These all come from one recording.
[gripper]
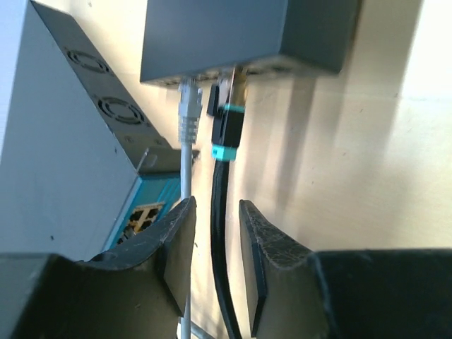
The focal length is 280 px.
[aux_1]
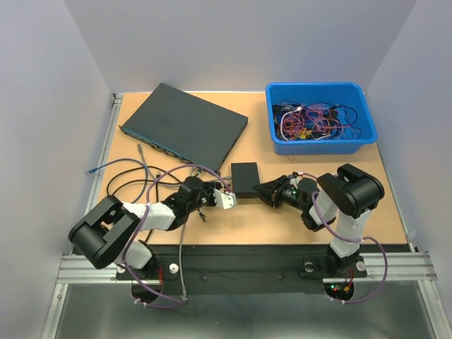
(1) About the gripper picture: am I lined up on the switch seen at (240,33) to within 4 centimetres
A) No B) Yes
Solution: A
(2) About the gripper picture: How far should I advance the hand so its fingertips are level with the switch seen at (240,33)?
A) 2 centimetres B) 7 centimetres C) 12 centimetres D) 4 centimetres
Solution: A
